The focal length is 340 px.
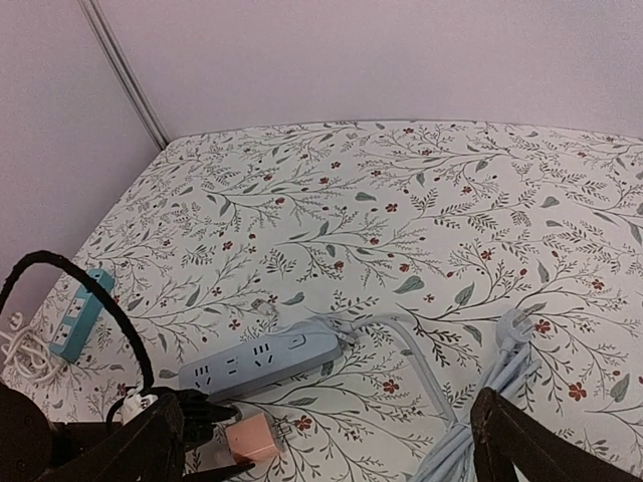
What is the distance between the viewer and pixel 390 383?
29.6 centimetres

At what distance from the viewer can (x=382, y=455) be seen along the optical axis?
9.91 inches

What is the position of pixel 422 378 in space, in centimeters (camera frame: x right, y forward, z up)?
(9.2, 29.0, -12.8)

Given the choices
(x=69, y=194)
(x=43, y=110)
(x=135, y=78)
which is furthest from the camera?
(x=135, y=78)

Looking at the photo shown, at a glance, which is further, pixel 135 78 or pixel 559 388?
pixel 135 78

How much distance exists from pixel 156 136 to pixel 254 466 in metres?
0.828

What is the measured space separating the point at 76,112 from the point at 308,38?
534mm

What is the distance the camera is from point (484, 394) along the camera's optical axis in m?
0.086

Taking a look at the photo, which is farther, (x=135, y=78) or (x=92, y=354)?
(x=135, y=78)

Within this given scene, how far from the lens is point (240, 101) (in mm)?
677

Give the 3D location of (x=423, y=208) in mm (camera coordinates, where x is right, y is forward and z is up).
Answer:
(131, 432, 40)

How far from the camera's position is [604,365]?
0.235 m

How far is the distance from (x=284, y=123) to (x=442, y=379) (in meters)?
0.580

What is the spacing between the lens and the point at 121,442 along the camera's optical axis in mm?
63

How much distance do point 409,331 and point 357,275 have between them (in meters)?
0.094

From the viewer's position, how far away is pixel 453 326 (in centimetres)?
31.6

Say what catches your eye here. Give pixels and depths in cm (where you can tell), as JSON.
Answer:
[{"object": "long blue-grey plastic power strip", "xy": [263, 359], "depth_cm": 31.5}, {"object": "small pink cube-shaped plug", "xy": [253, 440], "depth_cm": 26.2}, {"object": "white floral cloth", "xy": [402, 201], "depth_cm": 45.1}, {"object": "small teal power strip", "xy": [81, 314], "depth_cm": 42.4}, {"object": "bundled pale blue cord", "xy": [454, 445]}]

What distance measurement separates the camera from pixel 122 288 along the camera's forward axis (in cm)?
48.2
